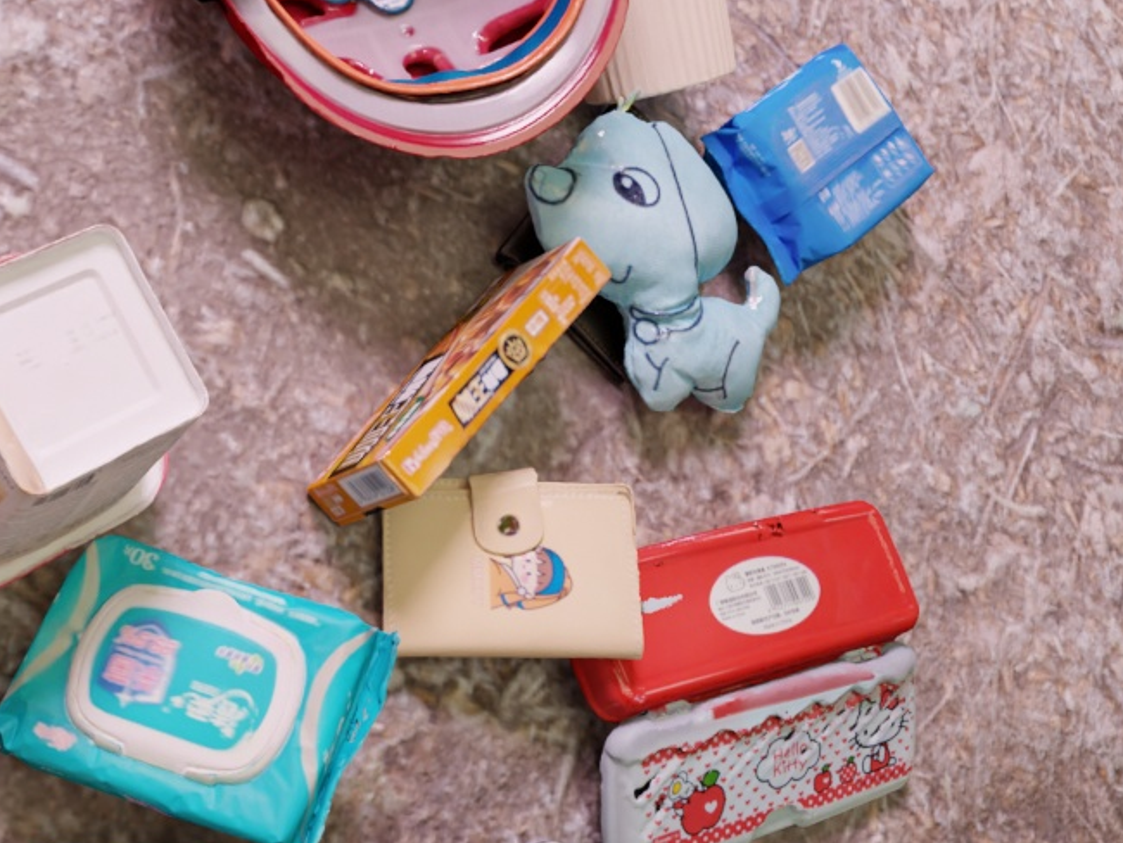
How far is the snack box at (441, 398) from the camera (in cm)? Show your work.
Edge pixels: (584, 242), (338, 522)
Actual size ≈ 16.6 cm
Size in the image = sqrt((584 - 338)^2 + (522 - 242)^2) = 373 px
Focal length ≈ 1590 px
Distance = focal length * actual size / size in the image = 1590 * 16.6 / 373 = 70.8 cm
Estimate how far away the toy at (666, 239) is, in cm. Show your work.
Edge pixels: (578, 137), (749, 400)
Actual size ≈ 15.3 cm
Size in the image = sqrt((749 - 578)^2 + (400 - 137)^2) = 314 px
Distance = focal length * actual size / size in the image = 1590 * 15.3 / 314 = 77.5 cm
